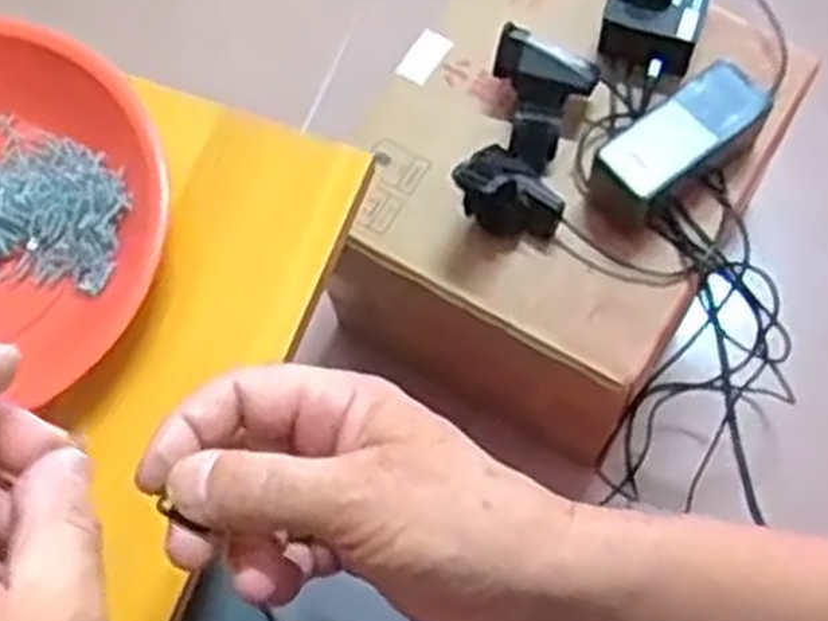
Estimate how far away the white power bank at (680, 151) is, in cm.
74.4
